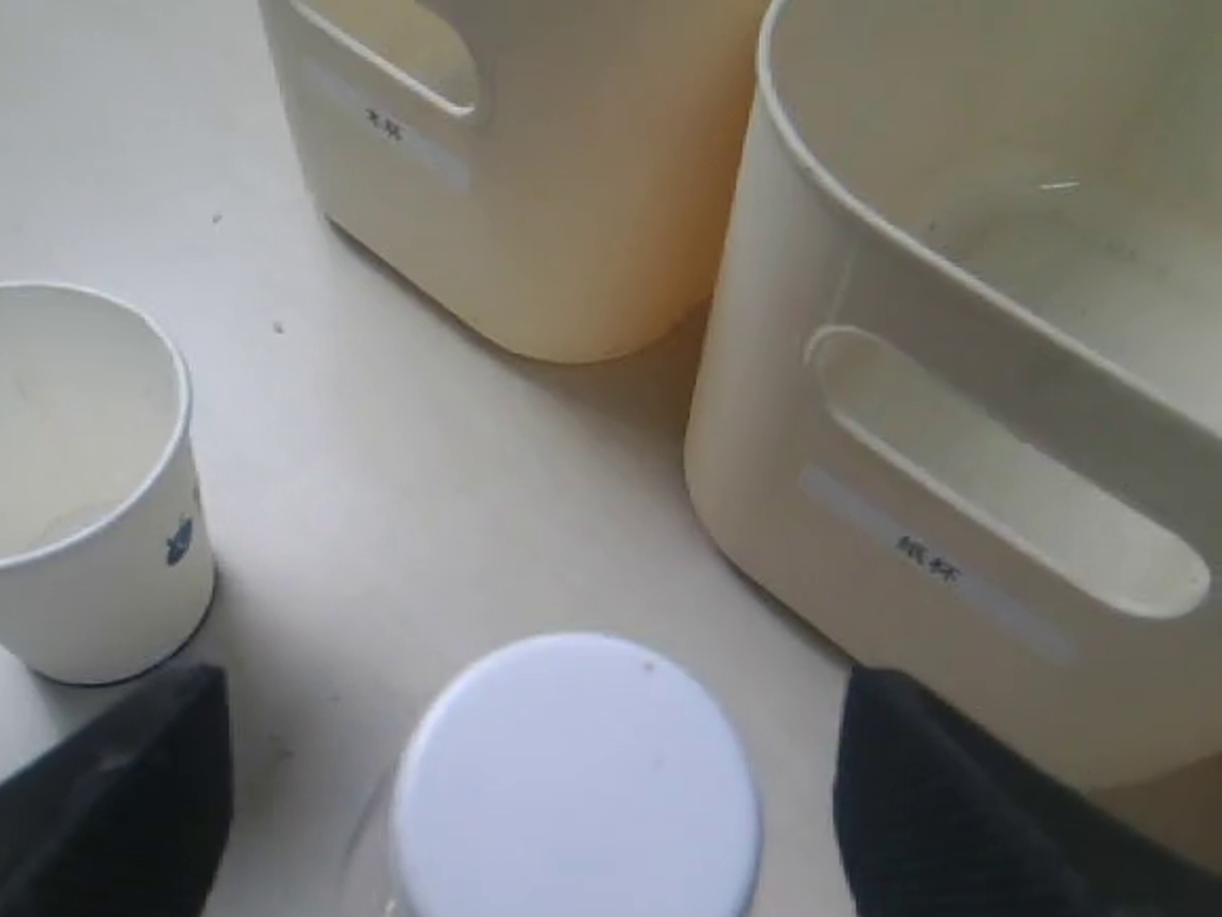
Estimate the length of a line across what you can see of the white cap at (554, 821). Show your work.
Real size ≈ 3.8 cm
Edge pixels: (388, 821), (760, 821)
Size in pixels = 760 - 388 = 372 px
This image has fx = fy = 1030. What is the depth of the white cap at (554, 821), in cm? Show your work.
Depth = focal length × real size / size in pixels = 1030 × 3.8 / 372 = 10.5 cm
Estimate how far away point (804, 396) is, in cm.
21.8
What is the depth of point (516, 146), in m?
0.259
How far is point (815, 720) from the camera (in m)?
0.274
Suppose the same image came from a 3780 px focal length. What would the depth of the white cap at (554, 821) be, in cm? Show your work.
Depth = focal length × real size / size in pixels = 3780 × 3.8 / 372 = 38.6 cm
